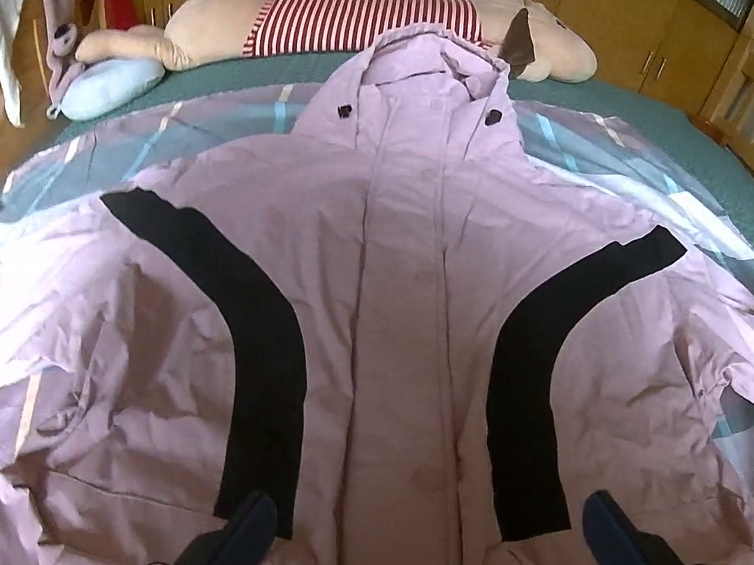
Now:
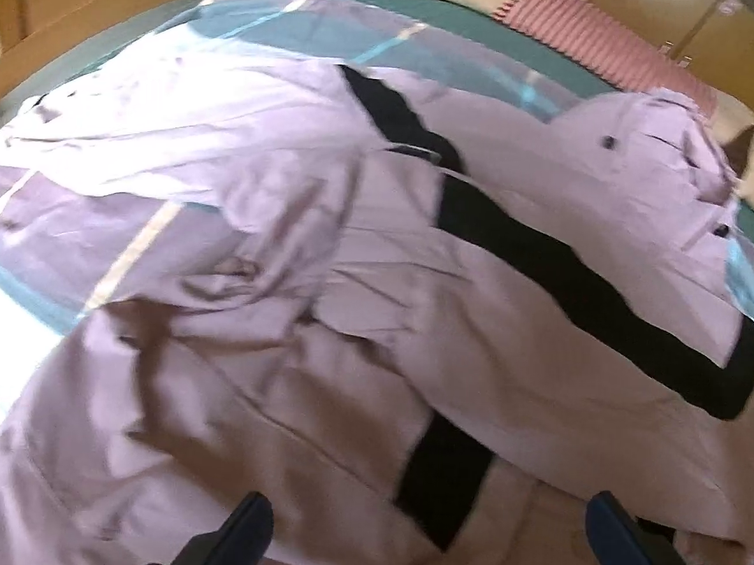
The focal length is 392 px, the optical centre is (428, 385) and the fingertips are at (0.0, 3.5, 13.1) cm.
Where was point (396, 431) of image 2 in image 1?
[202, 458]
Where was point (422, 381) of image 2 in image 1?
[206, 410]
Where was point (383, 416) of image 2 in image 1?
[189, 451]
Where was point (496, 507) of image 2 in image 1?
[316, 482]
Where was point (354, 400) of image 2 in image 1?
[166, 450]
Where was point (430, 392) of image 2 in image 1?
[220, 414]
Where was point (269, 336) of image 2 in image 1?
[101, 436]
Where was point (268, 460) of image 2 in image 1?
[121, 521]
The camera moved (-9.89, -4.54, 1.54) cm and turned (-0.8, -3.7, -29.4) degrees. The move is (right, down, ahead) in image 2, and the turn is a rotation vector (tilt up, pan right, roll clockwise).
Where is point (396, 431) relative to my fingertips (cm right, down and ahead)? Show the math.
Same point in image 1: (202, 458)
Lens distortion: too large to triangulate
Estimated depth: about 18.0 cm
Right of the camera = (x - centre x) * depth / focal length = (396 - 428) * 18.0 / 392 = -1.5 cm
Down from the camera = (y - centre y) * depth / focal length = (431 - 385) * 18.0 / 392 = 2.1 cm
Offset = (right, down, depth) - fingertips = (-1.5, 2.1, 18.0) - (0.0, 3.5, 13.1) = (-1.5, -1.4, 4.9) cm
Between the fingers? no
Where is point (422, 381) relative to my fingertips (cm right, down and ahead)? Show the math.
Same point in image 1: (206, 410)
Lens distortion: too large to triangulate
Estimated depth: about 18.8 cm
Right of the camera = (x - centre x) * depth / focal length = (422 - 428) * 18.8 / 392 = -0.3 cm
Down from the camera = (y - centre y) * depth / focal length = (381 - 385) * 18.8 / 392 = -0.2 cm
Offset = (right, down, depth) - fingertips = (-0.3, -0.2, 18.8) - (0.0, 3.5, 13.1) = (-0.3, -3.7, 5.7) cm
Between the fingers? no
